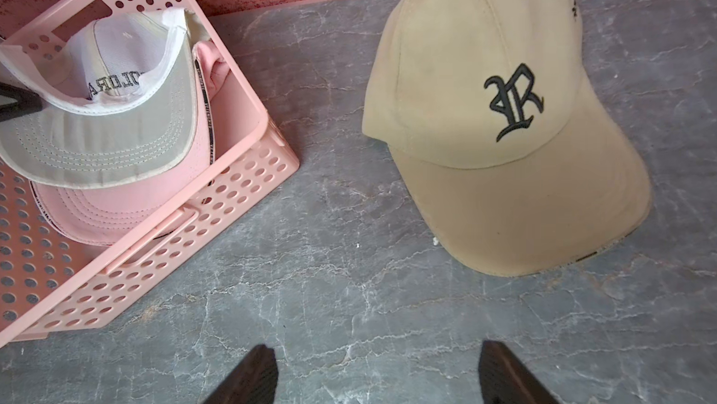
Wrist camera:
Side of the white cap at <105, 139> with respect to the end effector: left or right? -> Left
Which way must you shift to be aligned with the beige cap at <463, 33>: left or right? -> Right
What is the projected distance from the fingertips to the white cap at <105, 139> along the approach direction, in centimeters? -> 23.6cm
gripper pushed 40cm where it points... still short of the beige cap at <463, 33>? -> Nope
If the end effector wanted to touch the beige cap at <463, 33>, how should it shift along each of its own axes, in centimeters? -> Right 5.9cm, up 8.0cm, forward 16.6cm
